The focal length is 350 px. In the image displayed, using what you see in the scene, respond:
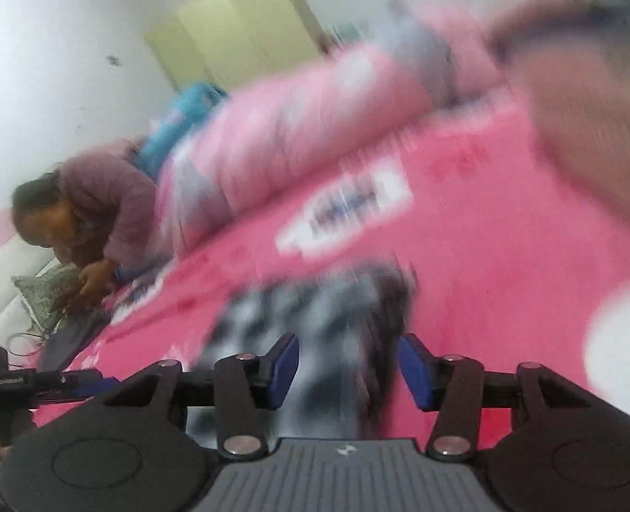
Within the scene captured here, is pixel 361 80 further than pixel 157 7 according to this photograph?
No

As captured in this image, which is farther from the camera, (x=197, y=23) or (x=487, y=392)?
(x=197, y=23)

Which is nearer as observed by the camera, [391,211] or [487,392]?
[487,392]

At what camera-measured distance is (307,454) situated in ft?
0.183

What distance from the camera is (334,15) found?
7.068ft

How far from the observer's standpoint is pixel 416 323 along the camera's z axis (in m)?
0.289

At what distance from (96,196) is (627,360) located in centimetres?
116.0

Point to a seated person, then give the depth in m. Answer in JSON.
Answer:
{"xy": [84, 211], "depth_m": 0.925}

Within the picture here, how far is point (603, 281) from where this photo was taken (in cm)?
20.2

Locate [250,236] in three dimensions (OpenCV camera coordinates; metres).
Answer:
(-0.138, -0.040, 0.747)

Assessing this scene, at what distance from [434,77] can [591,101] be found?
1.879 ft

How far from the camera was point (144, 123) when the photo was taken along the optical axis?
2052mm

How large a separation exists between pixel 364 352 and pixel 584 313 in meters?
0.162

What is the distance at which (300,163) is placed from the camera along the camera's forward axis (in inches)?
31.51

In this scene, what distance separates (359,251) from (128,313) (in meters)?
0.649

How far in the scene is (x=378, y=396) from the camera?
23.0 centimetres

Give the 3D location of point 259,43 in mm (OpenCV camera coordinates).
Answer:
(-403, -1430, 2086)

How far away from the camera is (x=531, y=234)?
0.973ft
